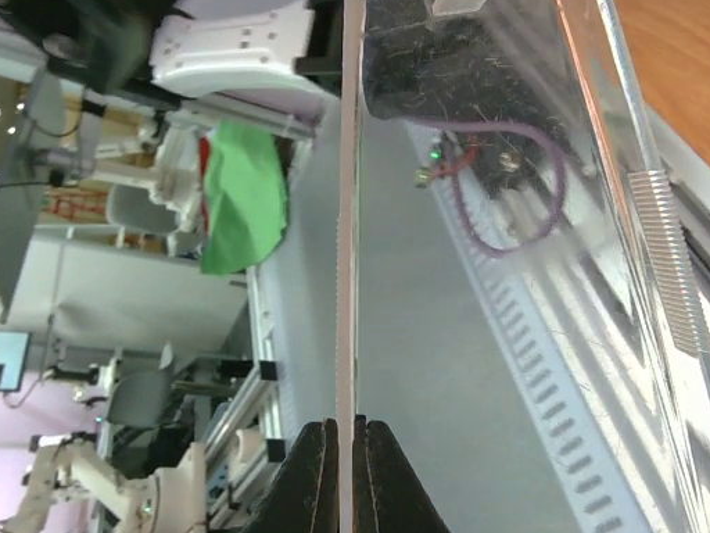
Question: Distance from camera to the spot at pixel (122, 489): does it exceed 0.4 meters? Reply YES or NO.
Answer: YES

Question: Distance from camera to the spot at pixel (133, 465): does it exceed 1 meter? Reply YES or NO.
Answer: YES

Question: Distance from camera to the spot at pixel (144, 86): does it exceed 0.22 meters? Reply YES or NO.
Answer: YES

Question: Distance from camera to the spot at pixel (194, 318): does it exceed 2 meters? Reply YES or NO.
Answer: YES

